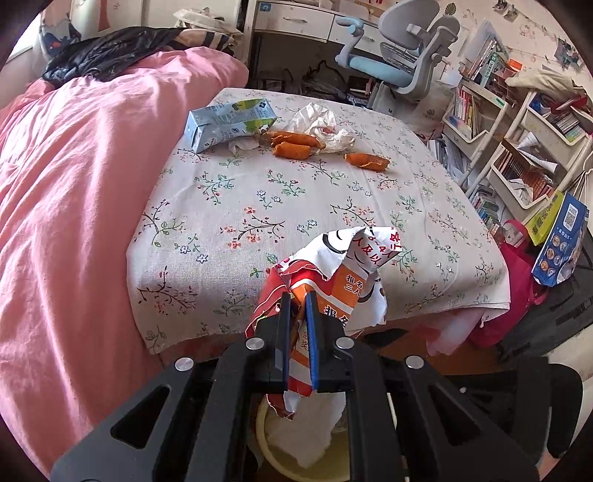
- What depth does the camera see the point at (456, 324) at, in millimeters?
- 332 mm.
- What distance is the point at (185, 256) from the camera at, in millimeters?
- Somewhere near 169 mm.
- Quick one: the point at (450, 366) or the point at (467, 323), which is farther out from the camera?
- The farther one is the point at (450, 366).
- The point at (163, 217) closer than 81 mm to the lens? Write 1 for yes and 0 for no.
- 0
